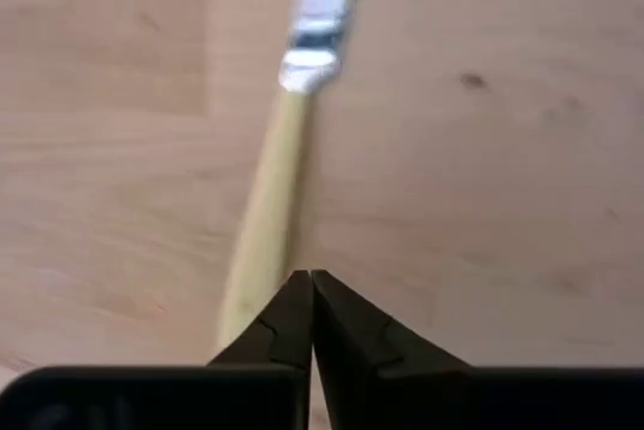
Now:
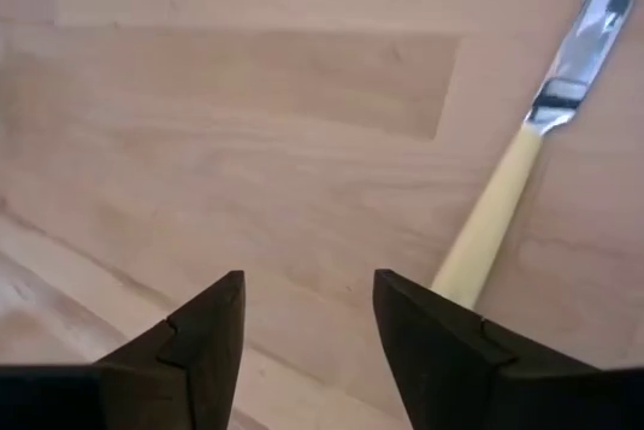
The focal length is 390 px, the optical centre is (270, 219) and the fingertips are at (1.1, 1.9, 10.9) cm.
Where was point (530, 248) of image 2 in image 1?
[323, 227]
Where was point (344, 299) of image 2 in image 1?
[161, 319]
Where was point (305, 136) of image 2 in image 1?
[78, 135]
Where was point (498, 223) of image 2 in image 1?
[277, 209]
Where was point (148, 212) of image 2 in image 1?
out of view
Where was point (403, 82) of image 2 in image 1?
[162, 52]
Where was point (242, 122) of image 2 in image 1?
[13, 127]
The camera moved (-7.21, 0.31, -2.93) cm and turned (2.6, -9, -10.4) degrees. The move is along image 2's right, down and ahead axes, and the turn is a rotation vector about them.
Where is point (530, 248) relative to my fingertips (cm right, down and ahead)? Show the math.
In image 1: (323, 227)
Lens distortion: small
With the camera's turn undone = (323, 227) rotated by (-2.6, 9, 10.4) degrees = (383, 261)
Disparity in x = 383 − 530 = -147 px
Pixels from centre = 383 − 270 = 113 px
Depth = (focal length × move right − pixels from centre × move ahead) / disparity = (390 × (-7.21) − 113 × (-2.93)) / (-147) = (-2811.9 − (-331.09)) / (-147) = -2480.81 / (-147) = 16.9 cm
Right of the camera = (x − centre x) × depth / focal length = (530 − 270) × 16.9 / 390 = 11.3 cm
Down from the camera = (y − centre y) × depth / focal length = (248 − 219) × 16.9 / 390 = 1.3 cm
From the fingertips = (right, down, depth) − fingertips = (11.3, 1.3, 16.9) − (1.1, 1.9, 10.9) = (10.2, -0.6, 6.0) cm
Between the fingers? no
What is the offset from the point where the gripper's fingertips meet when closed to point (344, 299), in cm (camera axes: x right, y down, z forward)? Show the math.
In image 1: (161, 319)
Lens distortion: small
With the camera's turn undone = (161, 319) rotated by (-2.6, 9, 10.4) degrees = (206, 319)
Disparity in x = 206 − 344 = -138 px
Pixels from centre = 206 − 270 = -64 px
Depth = (focal length × move right − pixels from centre × move ahead) / disparity = (390 × (-7.21) − (-64) × (-2.93)) / (-138) = (-2811.9 − 187.52) / (-138) = -2999.42 / (-138) = 21.7 cm
Right of the camera = (x − centre x) × depth / focal length = (344 − 270) × 21.7 / 390 = 4.1 cm
Down from the camera = (y − centre y) × depth / focal length = (299 − 219) × 21.7 / 390 = 4.5 cm
From the fingertips = (right, down, depth) − fingertips = (4.1, 4.5, 21.7) − (1.1, 1.9, 10.9) = (3.0, 2.6, 10.8) cm
Between the fingers? no
